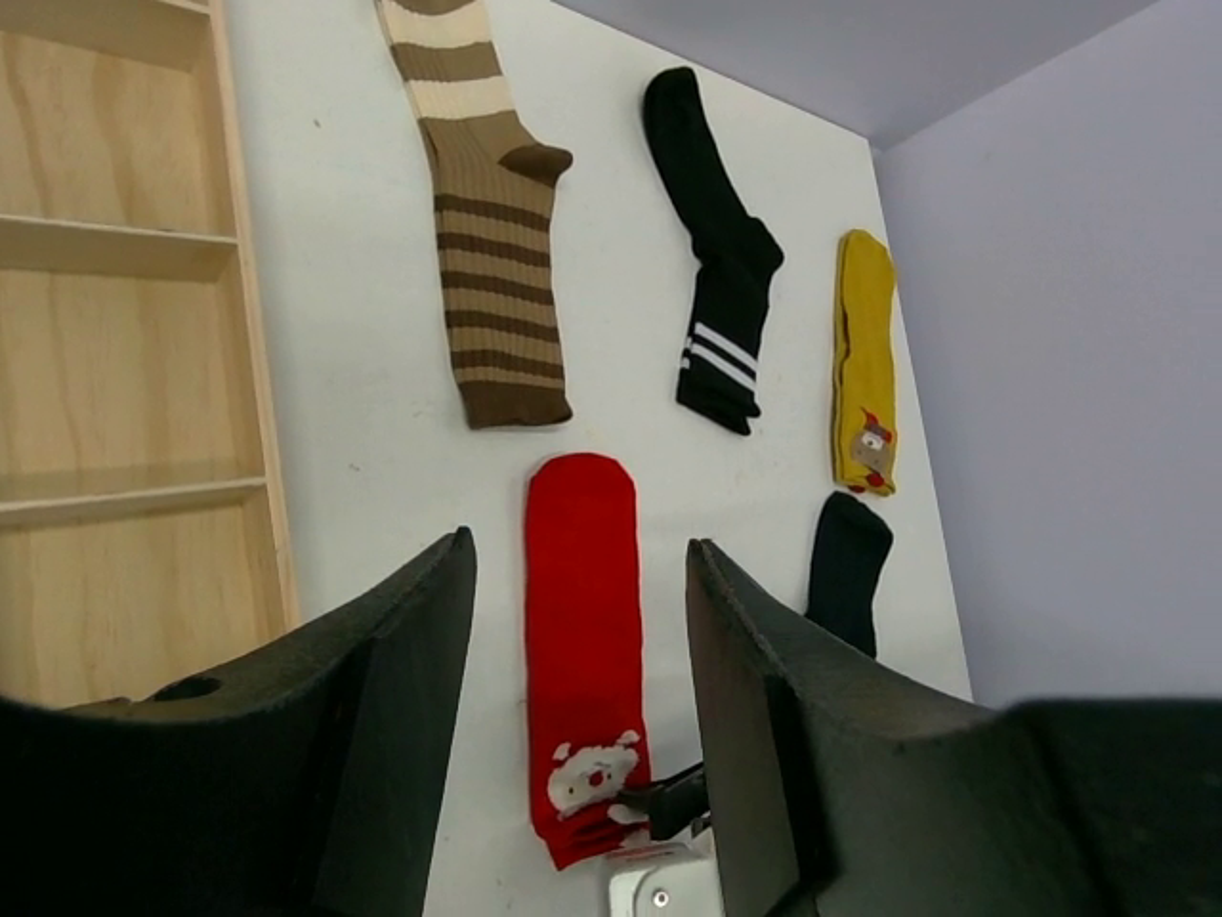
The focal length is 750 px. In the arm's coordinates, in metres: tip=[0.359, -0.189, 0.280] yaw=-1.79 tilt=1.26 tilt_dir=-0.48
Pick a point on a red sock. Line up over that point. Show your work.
Red sock: pixel (583, 568)
Going straight down, the gripper lands at: (239, 619)
Offset right in the picture ≈ 0.195 m
Offset up in the picture ≈ 0.044 m
Picture right, in the arm's axes = (cos(yaw), sin(yaw)) = (cos(-1.79), sin(-1.79)) = (-0.217, -0.976)
Picture up, in the arm's axes = (-sin(yaw), cos(yaw)) = (0.976, -0.217)
Move = offset right × picture right + offset up × picture up = 0.195 × (-0.217, -0.976) + 0.044 × (0.976, -0.217) = (0.001, -0.200) m
Goal = tip + move = (0.359, -0.189) + (0.001, -0.200) = (0.360, -0.389) m
Distance to move = √(0.001² + (-0.200)²) = 0.200 m
Lined up before the move (within 0.02 m)? 0.200 ≥ 0.02, so no
